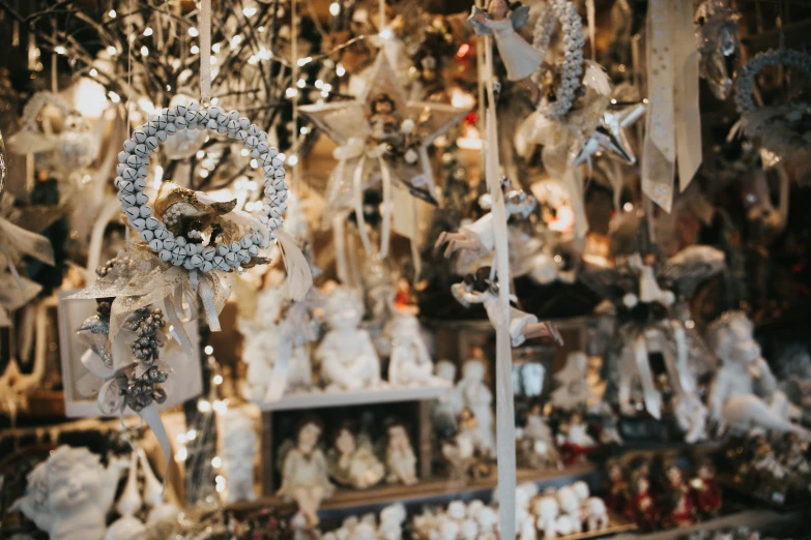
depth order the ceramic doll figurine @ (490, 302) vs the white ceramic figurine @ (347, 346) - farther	The white ceramic figurine
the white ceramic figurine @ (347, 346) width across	0.066 m
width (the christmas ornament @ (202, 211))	0.116 m
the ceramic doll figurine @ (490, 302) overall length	0.106 m
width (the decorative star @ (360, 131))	0.147 m
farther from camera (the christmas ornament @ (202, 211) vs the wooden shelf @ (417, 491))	The wooden shelf
